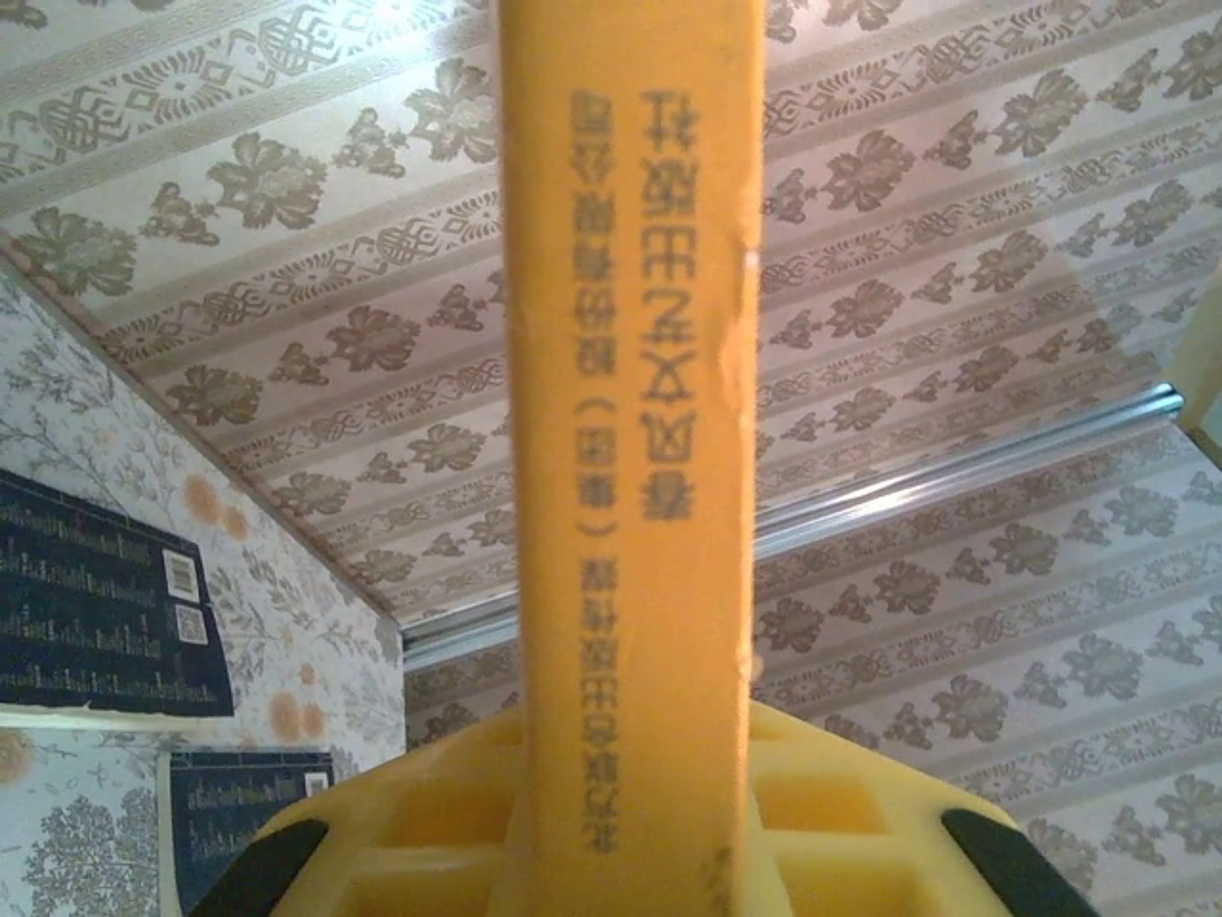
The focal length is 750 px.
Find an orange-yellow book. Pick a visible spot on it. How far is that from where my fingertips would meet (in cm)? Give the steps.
Where the fingertips would meet: at (631, 732), depth ≈ 9.4 cm
Orange-yellow book: at (631, 115), depth ≈ 4.3 cm
Forward = object depth - fingertip depth = 4.3 - 9.4 = -5.1 cm
Right of the fingertips ≈ -0.1 cm
Down from the fingertips ≈ -5.4 cm
Total distance = √(forward² + right² + down²) = √((-5.1)² + (-0.1)² + (-5.4)²) = 7.4 cm
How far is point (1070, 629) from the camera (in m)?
0.764
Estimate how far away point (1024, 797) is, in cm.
68.3
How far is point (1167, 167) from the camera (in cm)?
63.5
